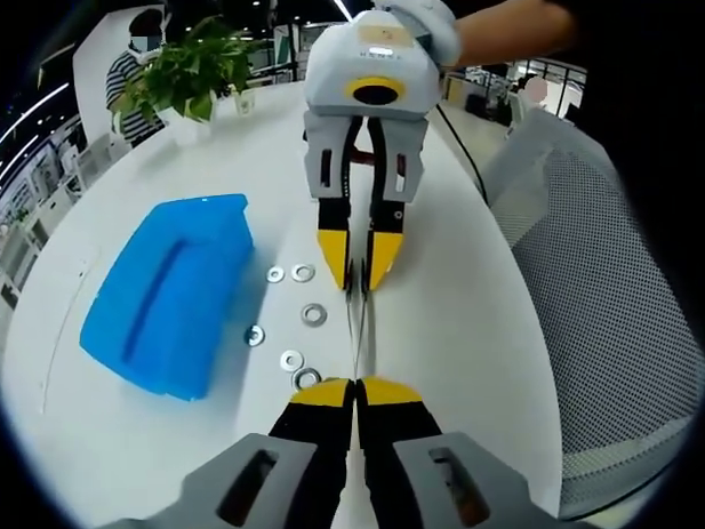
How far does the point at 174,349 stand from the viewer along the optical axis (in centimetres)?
10.1

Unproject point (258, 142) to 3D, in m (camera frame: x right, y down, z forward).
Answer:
(-0.189, -0.247, 0.417)

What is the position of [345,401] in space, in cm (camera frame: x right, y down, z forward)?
(-0.3, 5.3, 8.3)

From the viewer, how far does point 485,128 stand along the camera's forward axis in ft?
10.692

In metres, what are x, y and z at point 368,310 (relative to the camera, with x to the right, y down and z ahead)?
(0.012, 0.034, 0.178)

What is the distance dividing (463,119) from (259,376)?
480.4cm

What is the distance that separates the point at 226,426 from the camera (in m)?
0.115

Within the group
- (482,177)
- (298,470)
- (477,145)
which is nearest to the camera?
(298,470)

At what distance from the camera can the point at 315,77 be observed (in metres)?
0.088

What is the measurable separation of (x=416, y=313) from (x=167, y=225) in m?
0.259

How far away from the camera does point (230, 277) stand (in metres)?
0.173

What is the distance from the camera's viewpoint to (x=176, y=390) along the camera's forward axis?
0.098 m

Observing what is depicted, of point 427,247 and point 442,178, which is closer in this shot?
point 427,247

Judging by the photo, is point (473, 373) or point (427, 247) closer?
point (473, 373)

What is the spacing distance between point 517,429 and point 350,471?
0.385 feet

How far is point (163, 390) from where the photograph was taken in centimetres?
8.8

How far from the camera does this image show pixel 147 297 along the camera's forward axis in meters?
0.170

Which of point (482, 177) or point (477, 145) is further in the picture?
point (477, 145)

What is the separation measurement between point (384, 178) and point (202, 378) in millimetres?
184

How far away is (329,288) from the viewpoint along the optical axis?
190mm

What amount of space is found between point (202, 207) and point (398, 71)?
19.8 centimetres

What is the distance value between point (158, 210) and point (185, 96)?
15.59 inches

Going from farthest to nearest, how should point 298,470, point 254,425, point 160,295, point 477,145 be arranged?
point 477,145, point 160,295, point 254,425, point 298,470
